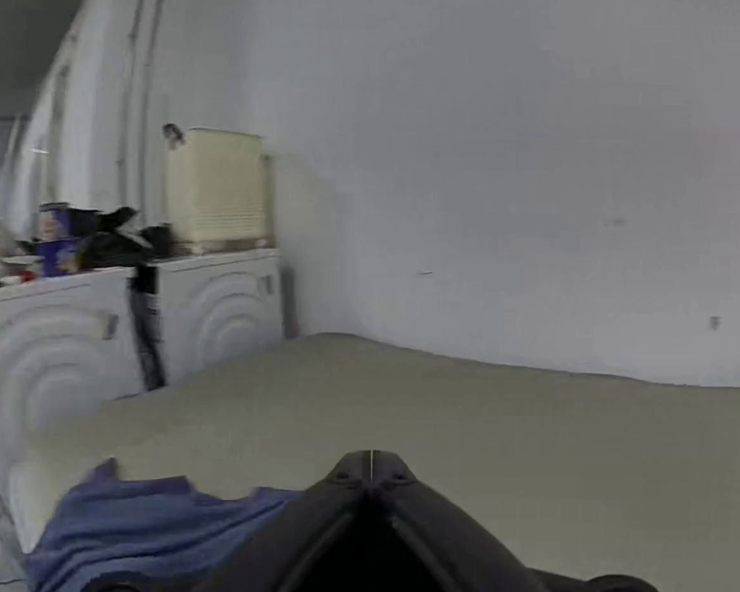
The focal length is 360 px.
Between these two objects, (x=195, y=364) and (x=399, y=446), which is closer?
(x=399, y=446)

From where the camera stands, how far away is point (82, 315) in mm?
785

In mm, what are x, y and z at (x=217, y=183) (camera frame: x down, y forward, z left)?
(-440, 1305, 599)

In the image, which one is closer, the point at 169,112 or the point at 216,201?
the point at 216,201

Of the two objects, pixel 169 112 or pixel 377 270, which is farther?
pixel 169 112

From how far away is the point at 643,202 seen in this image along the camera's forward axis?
0.850 meters

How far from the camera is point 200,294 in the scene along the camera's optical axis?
1.135 m

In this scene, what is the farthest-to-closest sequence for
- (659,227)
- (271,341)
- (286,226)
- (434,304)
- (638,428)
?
(286,226) → (271,341) → (434,304) → (659,227) → (638,428)

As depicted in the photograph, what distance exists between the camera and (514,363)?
3.753ft

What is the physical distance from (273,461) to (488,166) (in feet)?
3.394

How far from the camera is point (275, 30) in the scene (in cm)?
147.2

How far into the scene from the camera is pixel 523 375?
99.5cm

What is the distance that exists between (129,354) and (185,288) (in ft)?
0.911

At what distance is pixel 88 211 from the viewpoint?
1.045 metres

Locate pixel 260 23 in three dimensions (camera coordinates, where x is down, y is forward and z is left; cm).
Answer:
(-143.9, 151.9, 58.5)

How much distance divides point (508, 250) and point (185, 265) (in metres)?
1.038

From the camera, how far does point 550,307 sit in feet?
3.449

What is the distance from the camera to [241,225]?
1418 millimetres

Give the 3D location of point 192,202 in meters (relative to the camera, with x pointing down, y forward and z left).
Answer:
(-0.350, 1.228, 0.663)

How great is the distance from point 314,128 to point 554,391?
4.388ft

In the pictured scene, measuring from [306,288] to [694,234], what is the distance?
4.856 ft

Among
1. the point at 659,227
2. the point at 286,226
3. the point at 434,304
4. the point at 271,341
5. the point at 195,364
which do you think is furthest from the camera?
the point at 286,226

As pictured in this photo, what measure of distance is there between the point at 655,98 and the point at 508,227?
651 mm
